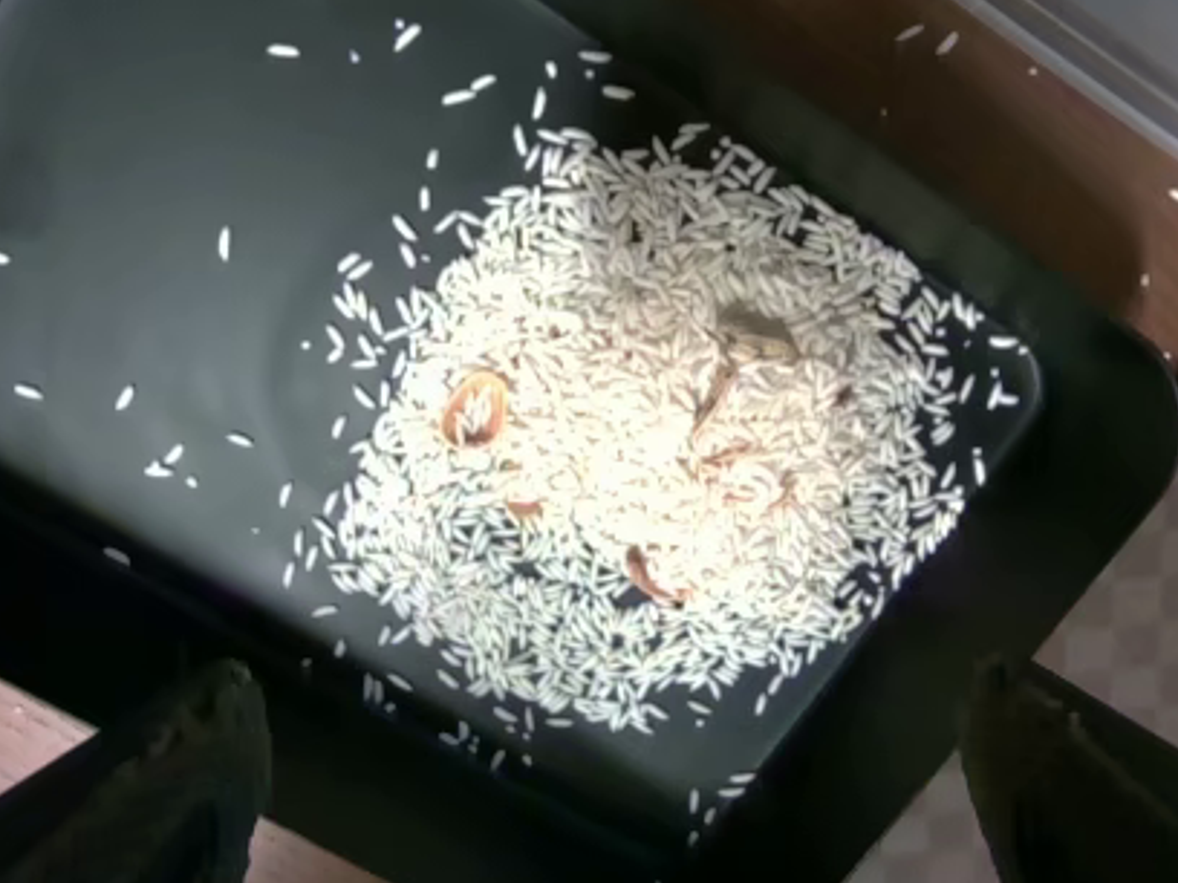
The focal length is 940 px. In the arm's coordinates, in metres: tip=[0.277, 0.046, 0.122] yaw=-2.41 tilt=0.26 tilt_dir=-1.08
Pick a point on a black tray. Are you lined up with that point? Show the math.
Black tray: at (44, 125)
Going straight down, the gripper lands at: (569, 413)
Error right in the image: about -0.115 m
Error up in the image: about 0.065 m
Image right, in the arm's axes = (cos(yaw), sin(yaw)) = (cos(-2.41), sin(-2.41)) = (-0.744, -0.668)
Image up, in the arm's axes = (-sin(yaw), cos(yaw)) = (0.668, -0.744)
Move = error right * image right + error up * image up = -0.115 * (-0.744, -0.668) + 0.065 * (0.668, -0.744) = (0.129, 0.028) m
New position = tip + move = (0.277, 0.046) + (0.129, 0.028) = (0.406, 0.074) m
Length of the move = sqrt(0.129^2 + 0.028^2) = 0.132 m
Lined up (within 0.02 m)? 0.132 >= 0.02, so no
